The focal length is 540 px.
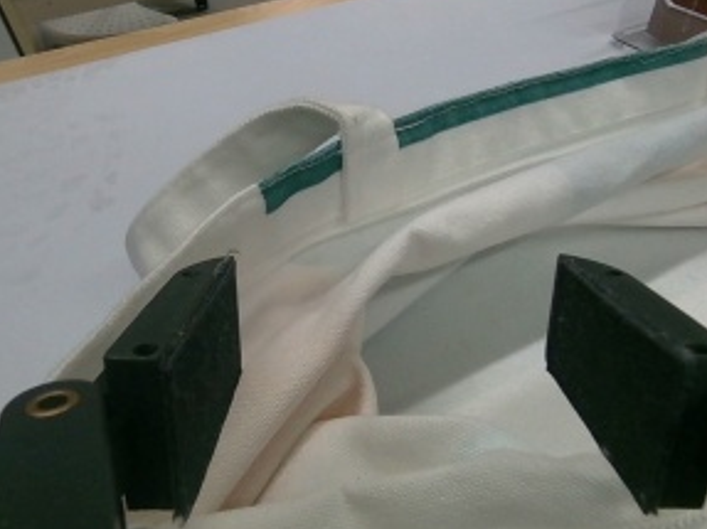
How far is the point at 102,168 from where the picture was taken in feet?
0.979

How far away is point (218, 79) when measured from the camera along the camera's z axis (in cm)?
36.8

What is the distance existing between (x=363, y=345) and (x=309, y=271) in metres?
0.054

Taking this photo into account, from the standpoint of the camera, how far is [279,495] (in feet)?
0.441

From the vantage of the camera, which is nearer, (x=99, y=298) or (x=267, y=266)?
(x=267, y=266)

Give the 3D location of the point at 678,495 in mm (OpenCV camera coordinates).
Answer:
(45, 32, 75)

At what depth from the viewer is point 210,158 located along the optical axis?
17.7 centimetres

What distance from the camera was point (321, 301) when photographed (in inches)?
6.32

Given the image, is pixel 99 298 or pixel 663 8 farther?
pixel 663 8

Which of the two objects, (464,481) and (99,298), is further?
(99,298)

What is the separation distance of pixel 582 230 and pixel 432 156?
9.8cm

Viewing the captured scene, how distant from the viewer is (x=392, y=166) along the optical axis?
0.172 metres

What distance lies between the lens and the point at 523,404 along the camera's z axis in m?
0.190

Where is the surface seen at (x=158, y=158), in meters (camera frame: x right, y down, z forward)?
(-0.112, -0.061, 0.303)

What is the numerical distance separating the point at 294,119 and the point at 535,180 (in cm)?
8.2

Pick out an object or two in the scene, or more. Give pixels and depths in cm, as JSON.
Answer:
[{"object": "tote bag", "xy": [555, 178], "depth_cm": 18.0}]

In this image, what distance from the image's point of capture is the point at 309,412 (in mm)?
145

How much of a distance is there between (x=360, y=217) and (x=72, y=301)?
5.55 inches
